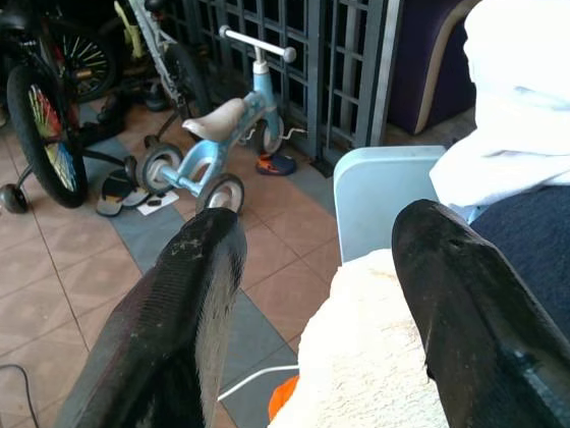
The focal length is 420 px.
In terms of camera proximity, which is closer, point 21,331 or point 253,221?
point 21,331

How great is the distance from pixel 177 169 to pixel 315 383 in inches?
44.62

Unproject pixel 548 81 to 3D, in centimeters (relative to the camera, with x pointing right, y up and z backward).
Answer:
(11.1, 5.6, -16.9)

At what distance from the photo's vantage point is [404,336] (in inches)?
9.81

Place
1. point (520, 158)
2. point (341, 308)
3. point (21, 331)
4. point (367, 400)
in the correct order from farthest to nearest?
point (21, 331) → point (341, 308) → point (367, 400) → point (520, 158)

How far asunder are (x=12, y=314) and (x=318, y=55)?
1.059m

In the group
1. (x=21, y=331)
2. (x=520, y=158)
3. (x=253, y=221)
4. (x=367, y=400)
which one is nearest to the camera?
(x=520, y=158)

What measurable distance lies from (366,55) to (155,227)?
2.551ft

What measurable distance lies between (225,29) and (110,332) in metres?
1.368

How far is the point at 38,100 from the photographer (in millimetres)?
1198

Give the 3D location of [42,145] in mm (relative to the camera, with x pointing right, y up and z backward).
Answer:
(-631, 179, -1089)

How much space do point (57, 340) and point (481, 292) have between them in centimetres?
112.5

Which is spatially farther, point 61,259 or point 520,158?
point 61,259

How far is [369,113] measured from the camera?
3.837 feet

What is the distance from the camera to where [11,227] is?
1262mm

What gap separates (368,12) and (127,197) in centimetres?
88.5

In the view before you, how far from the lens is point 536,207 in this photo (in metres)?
0.184

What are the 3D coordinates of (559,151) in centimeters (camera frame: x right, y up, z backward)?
(12.1, 2.8, -17.7)

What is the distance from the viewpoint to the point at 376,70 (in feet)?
3.602

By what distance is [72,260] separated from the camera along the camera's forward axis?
116.3cm

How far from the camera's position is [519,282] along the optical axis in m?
0.064

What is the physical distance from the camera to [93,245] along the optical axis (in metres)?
1.201

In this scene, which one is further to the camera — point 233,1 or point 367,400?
point 233,1
